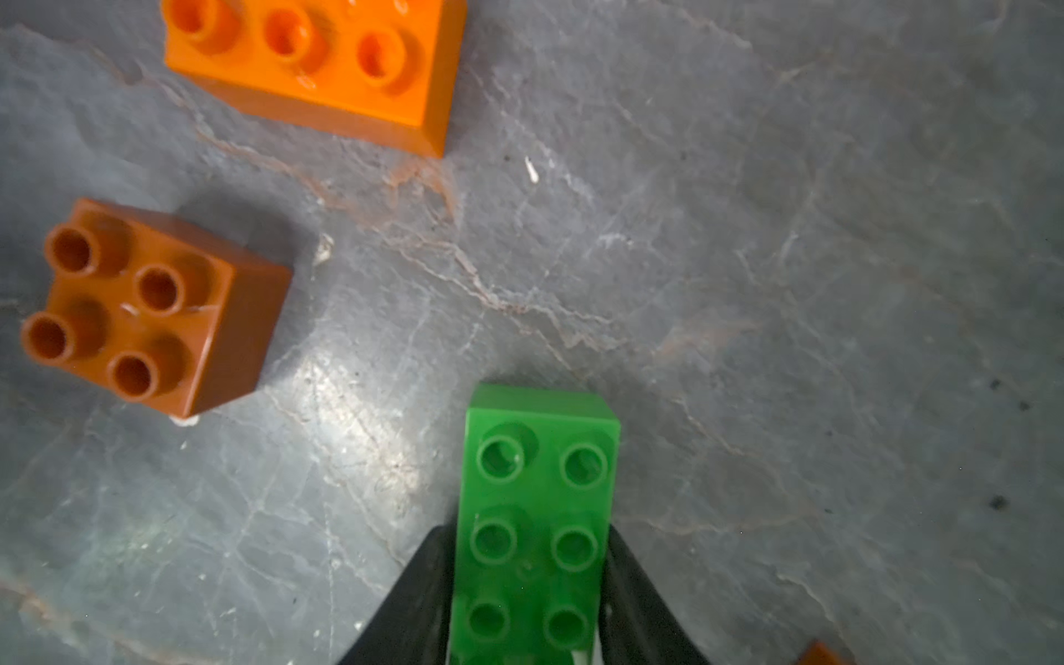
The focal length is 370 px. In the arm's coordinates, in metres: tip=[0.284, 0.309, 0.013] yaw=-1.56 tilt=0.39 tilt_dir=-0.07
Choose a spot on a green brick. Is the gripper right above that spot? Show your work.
Green brick: pixel (541, 461)
Going straight down, the gripper lands at: (524, 544)
Offset right in the picture ≈ 0.002 m
Offset up in the picture ≈ 0.027 m
Picture right, in the arm's axes = (cos(yaw), sin(yaw)) = (cos(-1.56), sin(-1.56)) = (0.011, -1.000)
Picture up, in the arm's axes = (-sin(yaw), cos(yaw)) = (1.000, 0.011)
Move = offset right * picture right + offset up * picture up = 0.002 * (0.011, -1.000) + 0.027 * (1.000, 0.011) = (0.027, -0.002) m
Target = tip + move = (0.284, 0.309) + (0.027, -0.002) = (0.311, 0.307) m
Length of the move = sqrt(0.027^2 + (-0.002)^2) = 0.027 m
Lined up (within 0.02 m)? 0.027 >= 0.02, so no
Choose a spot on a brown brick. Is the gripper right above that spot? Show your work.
Brown brick: pixel (156, 308)
Going straight down, the gripper lands at: (524, 544)
Offset right in the picture ≈ -0.069 m
Offset up in the picture ≈ 0.056 m
Picture right, in the arm's axes = (cos(yaw), sin(yaw)) = (cos(-1.56), sin(-1.56)) = (0.011, -1.000)
Picture up, in the arm's axes = (-sin(yaw), cos(yaw)) = (1.000, 0.011)
Move = offset right * picture right + offset up * picture up = -0.069 * (0.011, -1.000) + 0.056 * (1.000, 0.011) = (0.055, 0.070) m
Target = tip + move = (0.284, 0.309) + (0.055, 0.070) = (0.339, 0.379) m
Length of the move = sqrt(0.055^2 + 0.070^2) = 0.089 m
Lined up (within 0.02 m)? 0.089 >= 0.02, so no
